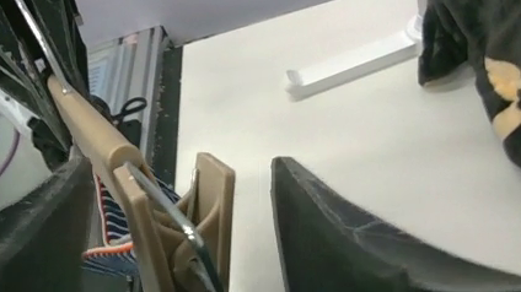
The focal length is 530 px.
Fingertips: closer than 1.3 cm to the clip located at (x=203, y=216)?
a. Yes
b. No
b
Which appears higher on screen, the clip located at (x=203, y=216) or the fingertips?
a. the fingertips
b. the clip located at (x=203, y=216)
a
